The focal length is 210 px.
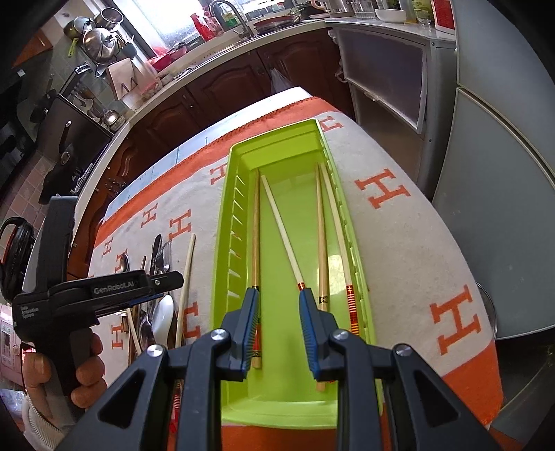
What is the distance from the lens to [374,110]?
745mm

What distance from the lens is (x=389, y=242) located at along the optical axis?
17.4 cm

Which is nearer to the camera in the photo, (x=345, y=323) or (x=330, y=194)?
(x=345, y=323)

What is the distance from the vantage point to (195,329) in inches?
8.05

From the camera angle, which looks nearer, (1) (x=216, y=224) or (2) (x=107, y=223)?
(1) (x=216, y=224)

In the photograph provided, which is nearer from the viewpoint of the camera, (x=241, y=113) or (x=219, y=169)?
(x=219, y=169)

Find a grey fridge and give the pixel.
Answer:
(503, 173)

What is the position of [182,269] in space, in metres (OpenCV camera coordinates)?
(-0.124, 0.039, 0.252)

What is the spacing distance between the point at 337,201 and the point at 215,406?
7.71 inches

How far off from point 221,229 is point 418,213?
0.19 metres

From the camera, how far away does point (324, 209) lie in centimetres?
21.4

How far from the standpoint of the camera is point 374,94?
0.62 meters

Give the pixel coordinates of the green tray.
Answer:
(225, 243)

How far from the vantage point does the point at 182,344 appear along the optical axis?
20.0cm

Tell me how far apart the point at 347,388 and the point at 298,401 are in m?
0.12

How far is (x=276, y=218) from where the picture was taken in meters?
0.22

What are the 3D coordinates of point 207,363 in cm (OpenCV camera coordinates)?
(-2.5, 4.3, 6.2)

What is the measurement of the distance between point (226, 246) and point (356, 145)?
20.5 cm

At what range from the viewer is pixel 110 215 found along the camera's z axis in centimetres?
47.1
